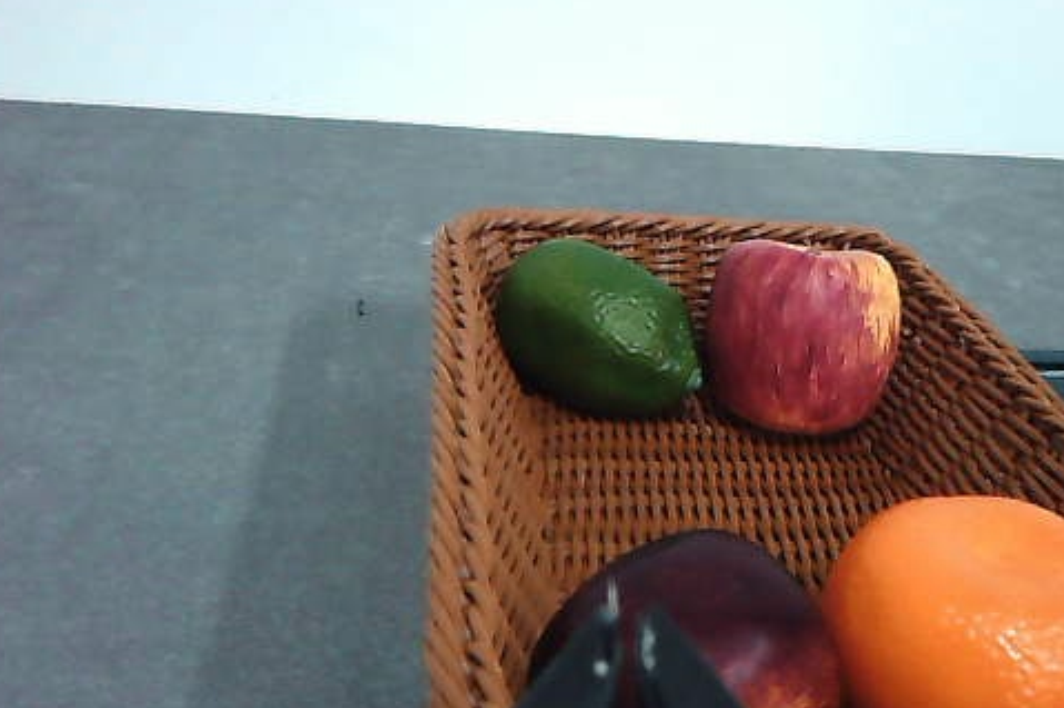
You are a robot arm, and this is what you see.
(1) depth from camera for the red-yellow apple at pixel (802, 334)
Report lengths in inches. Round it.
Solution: 13 in
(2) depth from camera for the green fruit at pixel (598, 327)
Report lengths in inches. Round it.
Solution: 14 in
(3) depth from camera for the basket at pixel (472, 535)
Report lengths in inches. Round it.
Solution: 9 in
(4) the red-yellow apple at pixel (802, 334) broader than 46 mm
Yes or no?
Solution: yes
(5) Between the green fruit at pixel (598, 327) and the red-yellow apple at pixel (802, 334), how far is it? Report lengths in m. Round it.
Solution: 0.07 m
